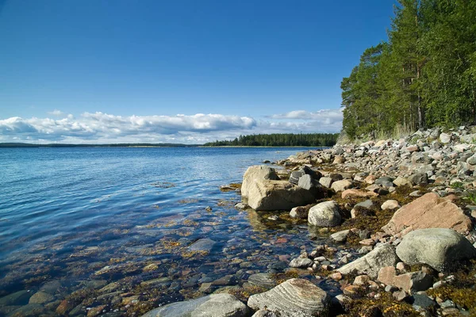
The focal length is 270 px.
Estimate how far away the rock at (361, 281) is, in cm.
518.0
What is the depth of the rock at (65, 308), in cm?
516.4
